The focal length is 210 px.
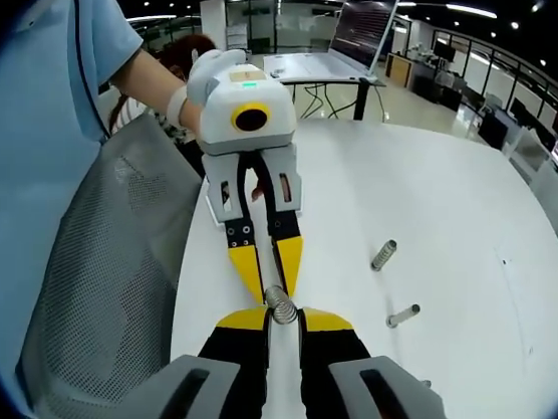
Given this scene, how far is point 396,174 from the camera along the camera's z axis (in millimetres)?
389

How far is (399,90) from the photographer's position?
330.9cm

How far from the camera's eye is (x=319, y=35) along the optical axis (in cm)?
389.5

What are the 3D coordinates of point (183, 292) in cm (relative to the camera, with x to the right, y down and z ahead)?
(-12.5, 10.7, 24.1)

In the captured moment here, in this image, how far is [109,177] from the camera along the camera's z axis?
0.713 ft

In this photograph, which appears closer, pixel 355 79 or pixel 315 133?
pixel 355 79

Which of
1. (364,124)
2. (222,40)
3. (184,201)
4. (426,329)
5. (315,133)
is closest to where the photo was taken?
(426,329)

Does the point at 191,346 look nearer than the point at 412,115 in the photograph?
Yes

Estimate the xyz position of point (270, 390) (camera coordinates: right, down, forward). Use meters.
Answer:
(-0.010, 0.191, 0.165)

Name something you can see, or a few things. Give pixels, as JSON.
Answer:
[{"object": "open silver laptop", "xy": [358, 32]}, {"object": "grey mesh desk chair", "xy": [101, 272]}]

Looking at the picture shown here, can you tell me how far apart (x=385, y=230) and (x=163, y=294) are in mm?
344

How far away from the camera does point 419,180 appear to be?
1.243 feet

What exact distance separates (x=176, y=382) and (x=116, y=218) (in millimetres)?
256

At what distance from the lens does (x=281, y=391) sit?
164 mm

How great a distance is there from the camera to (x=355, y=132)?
0.502 metres

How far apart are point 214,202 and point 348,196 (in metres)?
0.249

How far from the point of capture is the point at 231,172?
16.9cm

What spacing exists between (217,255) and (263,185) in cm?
14.2
